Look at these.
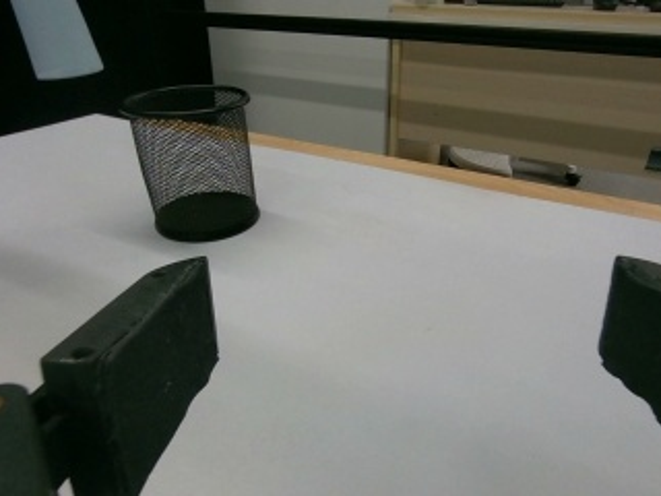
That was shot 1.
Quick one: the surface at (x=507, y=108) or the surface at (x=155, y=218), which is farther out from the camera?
The surface at (x=507, y=108), I'd say.
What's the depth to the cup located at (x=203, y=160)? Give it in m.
It's roughly 0.32 m from the lens.
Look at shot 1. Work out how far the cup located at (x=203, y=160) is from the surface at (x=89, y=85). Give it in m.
It's about 1.04 m.
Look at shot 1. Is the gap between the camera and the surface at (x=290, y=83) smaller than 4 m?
Yes
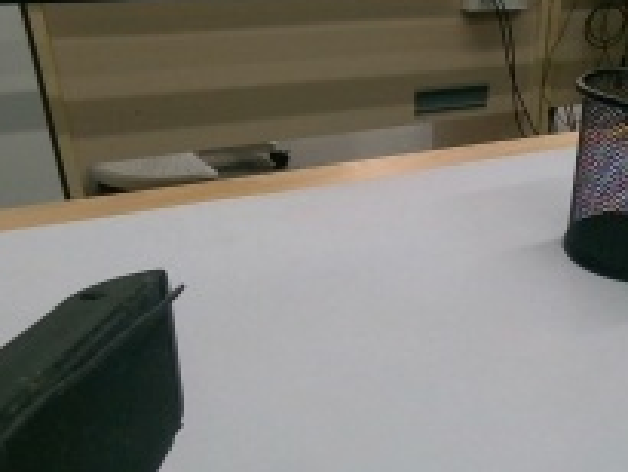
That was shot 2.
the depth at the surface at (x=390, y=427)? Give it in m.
I'd say 0.25 m.
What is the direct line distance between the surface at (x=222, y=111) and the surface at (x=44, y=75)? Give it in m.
Just about 0.35 m.
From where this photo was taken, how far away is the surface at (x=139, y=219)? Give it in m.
0.45 m from the camera.
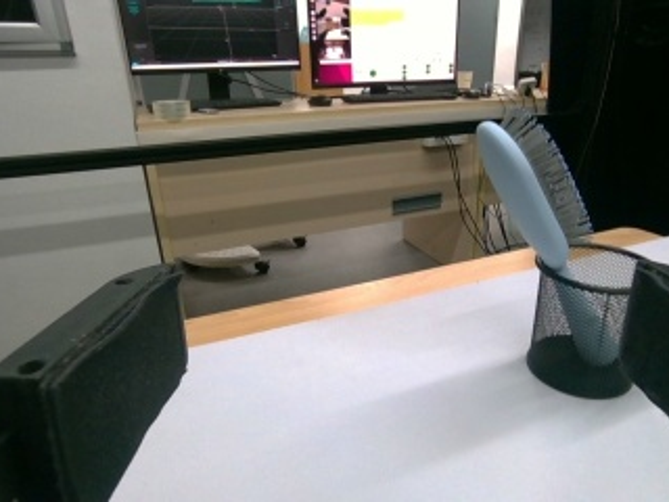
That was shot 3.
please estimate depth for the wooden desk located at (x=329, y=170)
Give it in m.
Roughly 1.53 m.
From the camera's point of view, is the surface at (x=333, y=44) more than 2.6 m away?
No
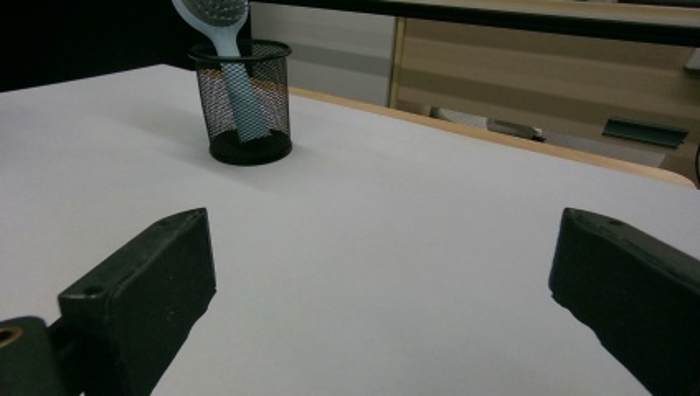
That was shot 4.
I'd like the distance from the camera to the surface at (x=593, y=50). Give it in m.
1.14 m.
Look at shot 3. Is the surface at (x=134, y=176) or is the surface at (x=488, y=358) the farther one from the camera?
The surface at (x=134, y=176) lies farther out.
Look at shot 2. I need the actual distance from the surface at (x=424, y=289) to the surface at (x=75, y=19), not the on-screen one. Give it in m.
I'd say 1.21 m.
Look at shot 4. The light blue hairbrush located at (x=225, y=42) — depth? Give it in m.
Approximately 0.33 m.
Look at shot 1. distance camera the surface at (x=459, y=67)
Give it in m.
The surface at (x=459, y=67) sits about 1.35 m away.
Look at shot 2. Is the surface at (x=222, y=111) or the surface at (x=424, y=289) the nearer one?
It looks like the surface at (x=424, y=289) is nearer.
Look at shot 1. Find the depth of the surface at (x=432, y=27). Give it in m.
1.06 m, roughly.
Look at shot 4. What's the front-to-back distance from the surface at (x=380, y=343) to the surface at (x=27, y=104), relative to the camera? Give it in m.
0.27 m farther.
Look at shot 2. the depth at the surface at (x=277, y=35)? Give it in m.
Depth: 1.47 m.
